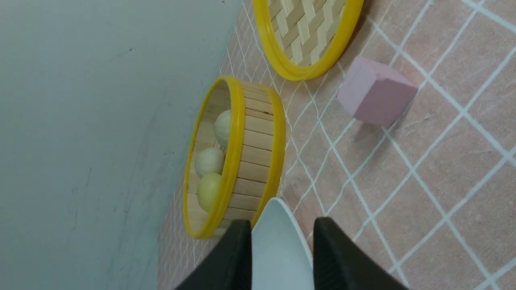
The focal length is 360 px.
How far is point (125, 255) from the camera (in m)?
1.090
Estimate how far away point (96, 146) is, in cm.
87.2
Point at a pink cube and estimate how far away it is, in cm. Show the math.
Position in the image: (377, 92)
Edge pixels: (345, 78), (405, 109)
Size in the image = √((405 − 345)² + (109 − 78)²) = 68 px
Physical size ≈ 4.7 cm
Distance from the camera = focal length × physical size ÷ size in the image = 360 × 4.7 ÷ 68 = 24.9 cm
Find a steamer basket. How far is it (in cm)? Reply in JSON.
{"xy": [255, 150], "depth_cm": 41.3}
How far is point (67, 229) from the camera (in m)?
0.982
